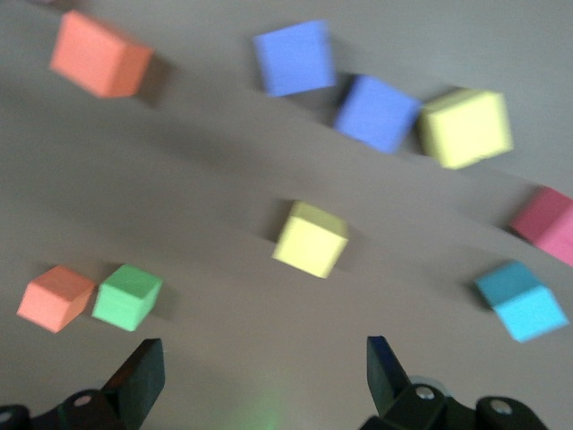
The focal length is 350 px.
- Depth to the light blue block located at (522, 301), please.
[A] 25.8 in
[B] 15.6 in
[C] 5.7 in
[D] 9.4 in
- B
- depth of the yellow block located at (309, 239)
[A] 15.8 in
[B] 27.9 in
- A
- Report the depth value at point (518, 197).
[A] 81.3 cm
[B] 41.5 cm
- B
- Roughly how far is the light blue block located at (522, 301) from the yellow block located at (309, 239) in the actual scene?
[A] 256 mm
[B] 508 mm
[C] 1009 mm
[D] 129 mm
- A
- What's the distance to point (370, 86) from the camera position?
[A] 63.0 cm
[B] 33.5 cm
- B
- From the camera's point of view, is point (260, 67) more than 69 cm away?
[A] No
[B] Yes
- A
